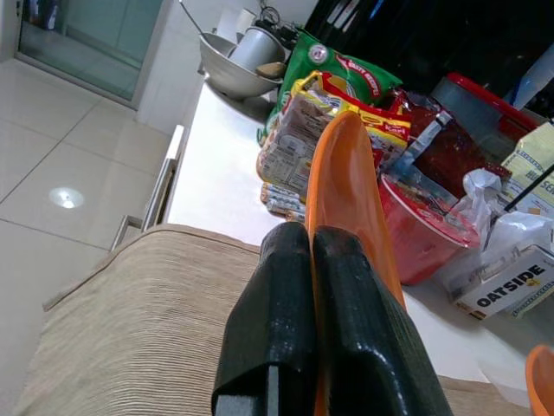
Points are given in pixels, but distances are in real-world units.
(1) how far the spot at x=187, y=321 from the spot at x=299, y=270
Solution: about 0.179 metres
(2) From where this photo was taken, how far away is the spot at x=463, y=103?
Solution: about 0.511 metres
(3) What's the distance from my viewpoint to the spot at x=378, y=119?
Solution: about 0.427 metres
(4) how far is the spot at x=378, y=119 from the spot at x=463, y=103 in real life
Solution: about 0.177 metres
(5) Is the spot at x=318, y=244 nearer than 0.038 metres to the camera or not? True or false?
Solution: false
